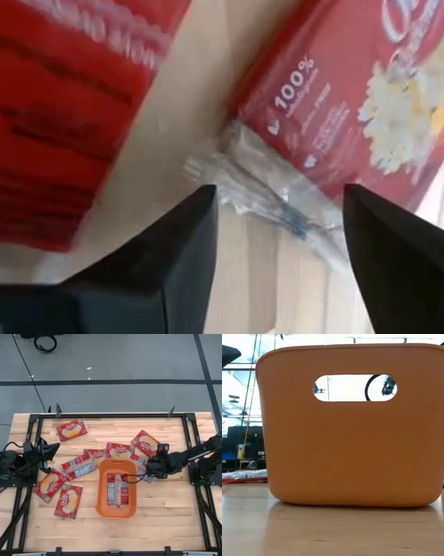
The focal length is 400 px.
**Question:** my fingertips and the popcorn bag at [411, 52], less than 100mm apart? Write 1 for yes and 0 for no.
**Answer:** 1

